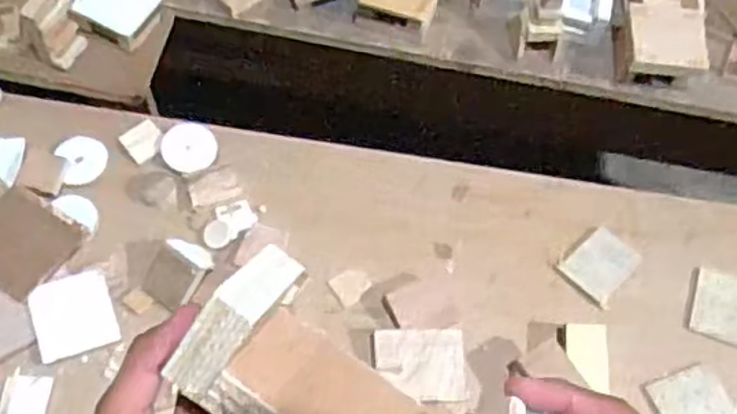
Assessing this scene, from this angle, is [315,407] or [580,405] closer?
[315,407]

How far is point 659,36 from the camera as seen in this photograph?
32.72 inches

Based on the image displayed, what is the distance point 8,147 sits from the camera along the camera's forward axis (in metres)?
0.81

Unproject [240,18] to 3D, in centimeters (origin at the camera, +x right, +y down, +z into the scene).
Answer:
(-14.4, -21.2, 88.7)

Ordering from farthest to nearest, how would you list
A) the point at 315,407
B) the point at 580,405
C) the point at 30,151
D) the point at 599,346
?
1. the point at 30,151
2. the point at 599,346
3. the point at 580,405
4. the point at 315,407

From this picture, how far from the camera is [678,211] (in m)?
0.83

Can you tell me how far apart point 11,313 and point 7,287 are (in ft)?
0.09

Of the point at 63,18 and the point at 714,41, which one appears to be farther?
the point at 714,41

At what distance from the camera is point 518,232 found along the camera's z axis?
2.657 ft

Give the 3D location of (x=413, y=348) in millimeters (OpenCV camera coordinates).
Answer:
(42, 134, 741)

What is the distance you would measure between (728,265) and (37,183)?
70.8 cm

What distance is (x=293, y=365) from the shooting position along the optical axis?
30.3 cm

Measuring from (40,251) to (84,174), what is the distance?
0.09 meters

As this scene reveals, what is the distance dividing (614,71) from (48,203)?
2.032 ft

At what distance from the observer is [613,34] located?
88.8 cm

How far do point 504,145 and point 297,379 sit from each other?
758 mm

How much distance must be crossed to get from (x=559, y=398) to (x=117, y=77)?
2.221ft

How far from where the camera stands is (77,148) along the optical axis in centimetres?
82.3

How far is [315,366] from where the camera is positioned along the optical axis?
1.023ft

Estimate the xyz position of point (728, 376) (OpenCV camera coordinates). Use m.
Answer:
(0.346, 0.163, 0.756)

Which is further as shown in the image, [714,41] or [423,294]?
[714,41]

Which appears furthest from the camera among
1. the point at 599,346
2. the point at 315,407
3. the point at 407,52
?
the point at 407,52

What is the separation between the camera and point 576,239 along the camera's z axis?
81.0 cm
